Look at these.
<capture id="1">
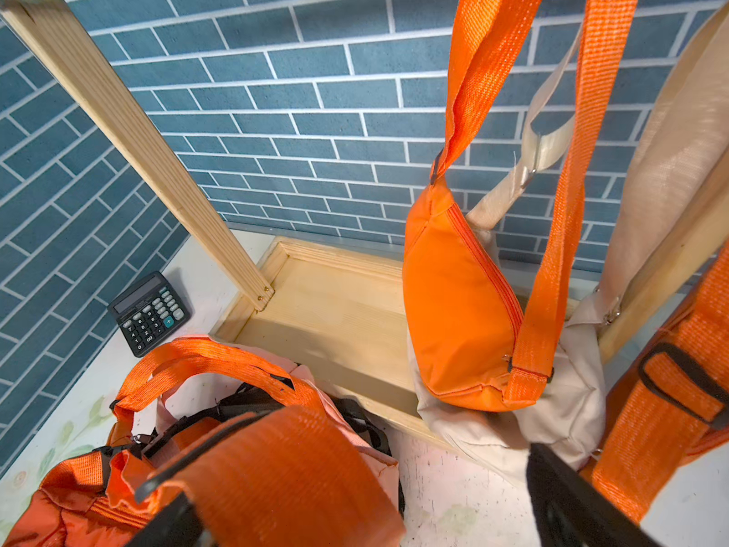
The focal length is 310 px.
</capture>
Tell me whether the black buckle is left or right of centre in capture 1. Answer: right
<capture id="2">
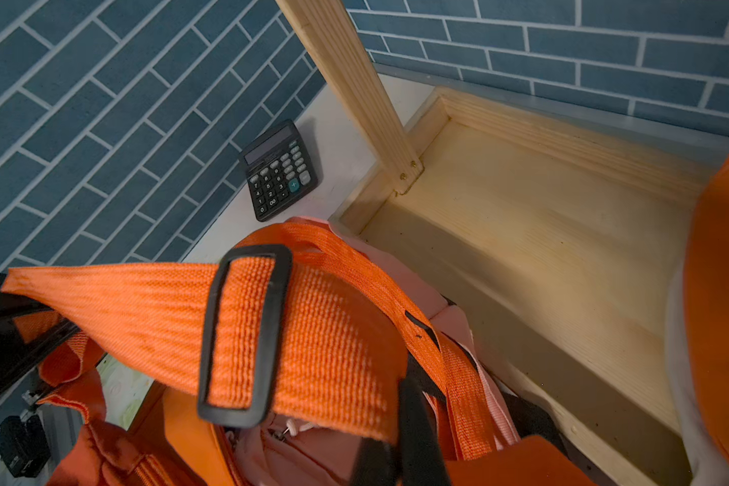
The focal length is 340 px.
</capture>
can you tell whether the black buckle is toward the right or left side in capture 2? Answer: left
